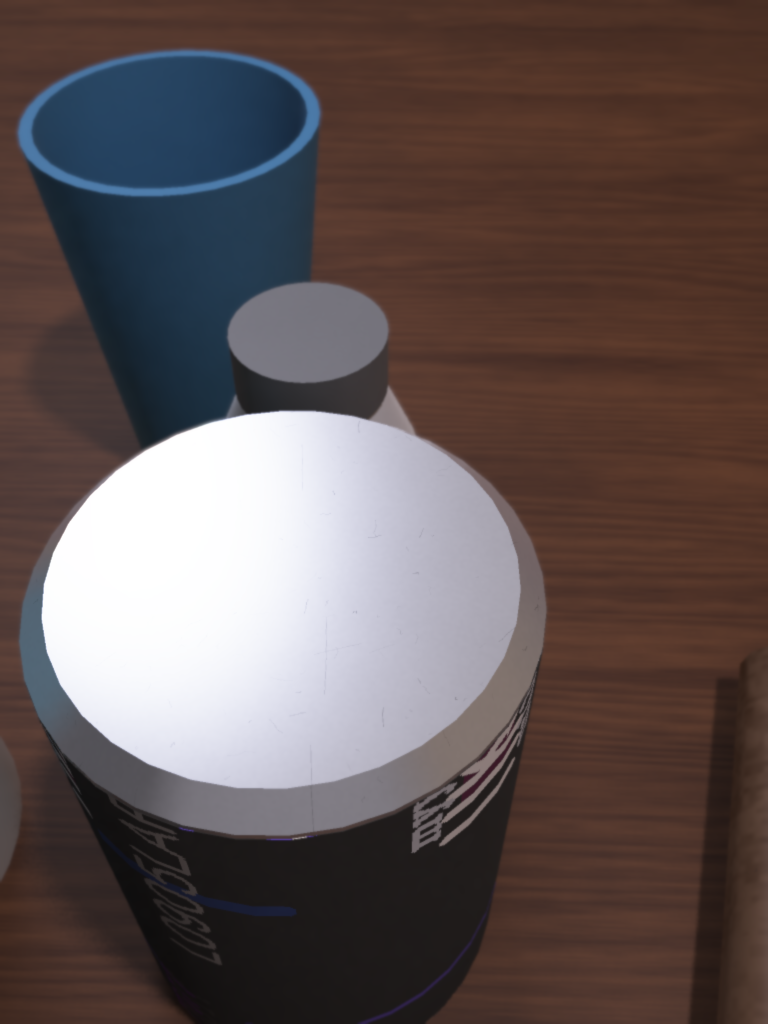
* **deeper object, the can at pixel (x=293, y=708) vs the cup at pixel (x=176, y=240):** The cup
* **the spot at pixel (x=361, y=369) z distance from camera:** 18 centimeters
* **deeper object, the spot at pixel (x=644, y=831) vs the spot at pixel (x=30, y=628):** The spot at pixel (x=644, y=831)
